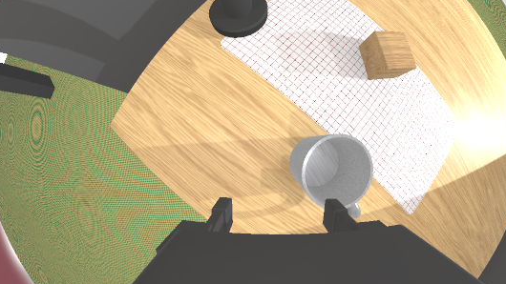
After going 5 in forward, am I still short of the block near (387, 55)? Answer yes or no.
No.

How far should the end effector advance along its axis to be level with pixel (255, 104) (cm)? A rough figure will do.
Approximately 15 cm.

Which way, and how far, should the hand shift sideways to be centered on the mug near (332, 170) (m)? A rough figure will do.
Looks like 0.09 m right.

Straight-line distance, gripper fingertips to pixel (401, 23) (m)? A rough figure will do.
The gap is 0.40 m.

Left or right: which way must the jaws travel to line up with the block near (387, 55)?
Right, I think.

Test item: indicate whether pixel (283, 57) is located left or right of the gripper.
Easy: right.

